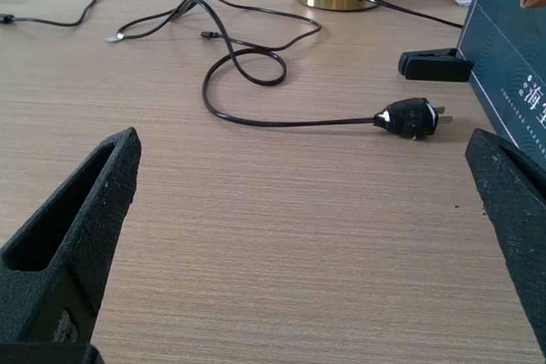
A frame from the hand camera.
The chunky black plug at pixel <409, 118> is roughly 2.8cm across.
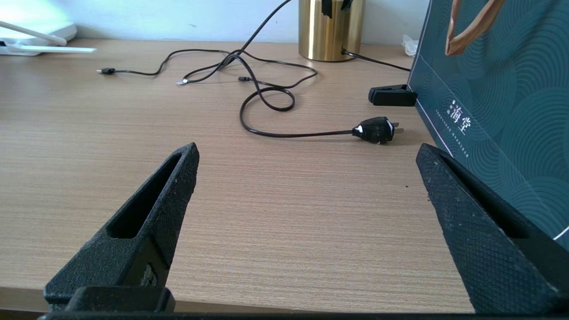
The black plug at pixel <376, 130> is roughly 2.9cm across.
